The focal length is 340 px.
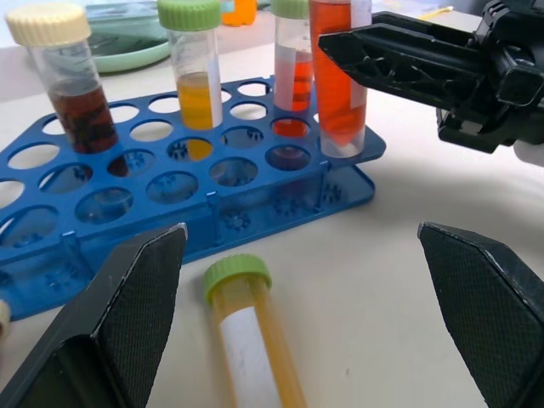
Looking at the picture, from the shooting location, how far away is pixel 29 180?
7.55 inches

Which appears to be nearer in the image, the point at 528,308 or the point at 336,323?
the point at 528,308

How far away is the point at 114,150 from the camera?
212mm

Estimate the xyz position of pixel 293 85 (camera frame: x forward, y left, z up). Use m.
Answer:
(0.236, -0.016, 0.084)

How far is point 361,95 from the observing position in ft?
0.594

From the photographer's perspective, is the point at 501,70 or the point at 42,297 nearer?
the point at 501,70

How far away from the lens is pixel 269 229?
0.216 m

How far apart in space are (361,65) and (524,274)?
11.8 centimetres

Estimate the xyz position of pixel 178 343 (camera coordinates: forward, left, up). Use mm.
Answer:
(166, 46, -68)

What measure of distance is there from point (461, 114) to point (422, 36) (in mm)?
38

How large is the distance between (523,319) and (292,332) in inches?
4.84

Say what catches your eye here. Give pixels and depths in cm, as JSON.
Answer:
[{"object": "red tube", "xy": [292, 76], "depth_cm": 23.2}, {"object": "loose yellow test tube", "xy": [251, 339], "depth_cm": 14.4}, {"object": "cream cap", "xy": [49, 25], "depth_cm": 16.0}]

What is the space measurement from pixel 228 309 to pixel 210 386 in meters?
0.036

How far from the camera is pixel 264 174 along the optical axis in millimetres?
194

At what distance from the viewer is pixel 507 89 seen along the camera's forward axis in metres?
0.127

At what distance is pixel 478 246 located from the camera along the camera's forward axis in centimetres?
7.5

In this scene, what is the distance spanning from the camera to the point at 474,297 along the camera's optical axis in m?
0.075
